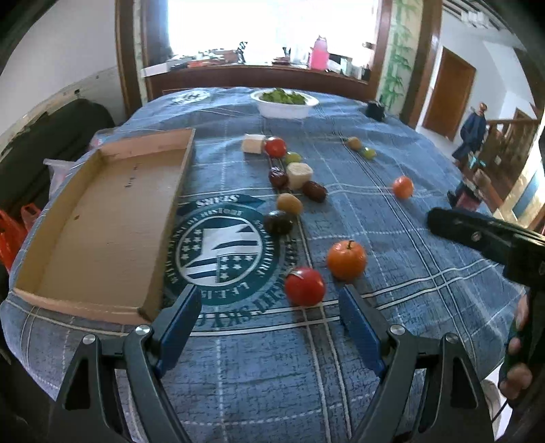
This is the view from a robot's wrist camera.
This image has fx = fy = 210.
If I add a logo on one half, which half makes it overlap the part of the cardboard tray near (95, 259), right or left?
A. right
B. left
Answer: B
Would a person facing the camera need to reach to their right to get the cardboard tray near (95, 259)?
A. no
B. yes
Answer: B
